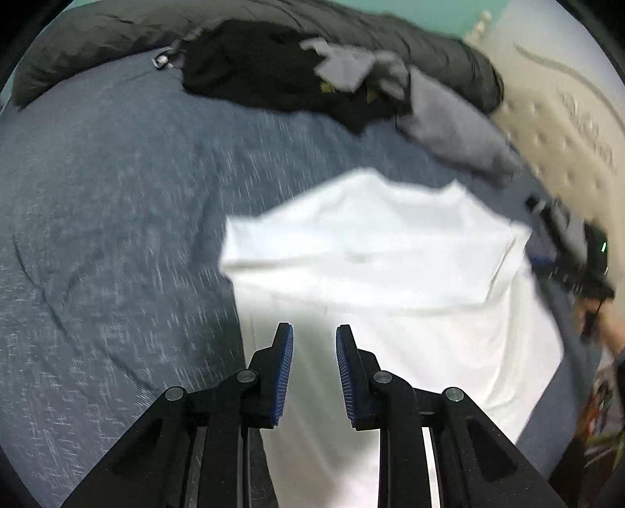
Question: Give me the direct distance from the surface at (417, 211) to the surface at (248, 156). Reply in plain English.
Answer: I get 205 millimetres.

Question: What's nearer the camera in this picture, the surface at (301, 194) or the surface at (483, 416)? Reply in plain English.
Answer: It's the surface at (483, 416).

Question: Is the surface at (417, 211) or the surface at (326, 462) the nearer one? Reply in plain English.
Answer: The surface at (326, 462) is closer to the camera.

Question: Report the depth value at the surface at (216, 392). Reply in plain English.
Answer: About 73 millimetres from the camera.

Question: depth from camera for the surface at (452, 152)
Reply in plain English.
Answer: About 360 millimetres from the camera.

